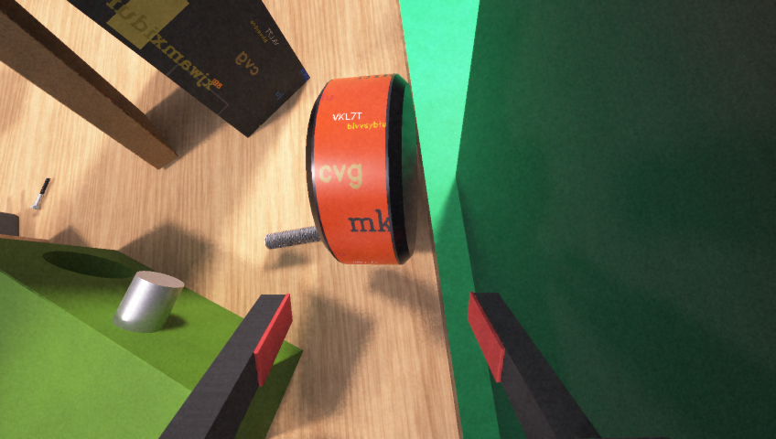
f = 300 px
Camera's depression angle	75°
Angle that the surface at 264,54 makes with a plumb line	0°
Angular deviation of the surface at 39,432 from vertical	90°
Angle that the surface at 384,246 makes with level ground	61°
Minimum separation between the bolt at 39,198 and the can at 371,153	246 millimeters
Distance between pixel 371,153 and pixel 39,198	286 millimeters
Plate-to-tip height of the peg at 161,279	20 millimeters
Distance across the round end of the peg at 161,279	18 millimeters
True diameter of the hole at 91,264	39 millimeters
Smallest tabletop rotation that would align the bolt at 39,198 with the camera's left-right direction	77°
